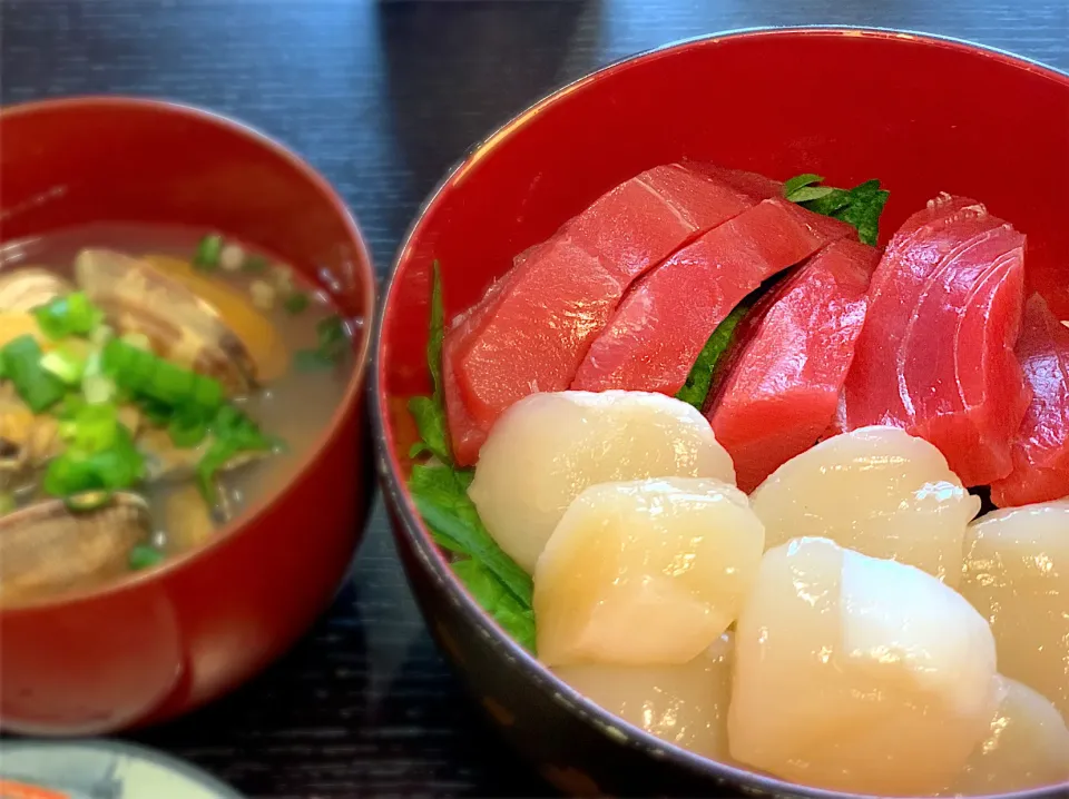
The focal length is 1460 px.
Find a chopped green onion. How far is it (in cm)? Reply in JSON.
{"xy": [159, 378], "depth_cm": 23.9}
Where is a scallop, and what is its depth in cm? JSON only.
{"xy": [582, 457], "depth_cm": 21.9}
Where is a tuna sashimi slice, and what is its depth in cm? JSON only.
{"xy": [570, 294], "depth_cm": 24.6}
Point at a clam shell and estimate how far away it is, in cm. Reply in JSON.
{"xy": [166, 316], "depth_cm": 24.8}
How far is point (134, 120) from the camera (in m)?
0.253
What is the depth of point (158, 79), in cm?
32.8
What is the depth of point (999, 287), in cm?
23.9
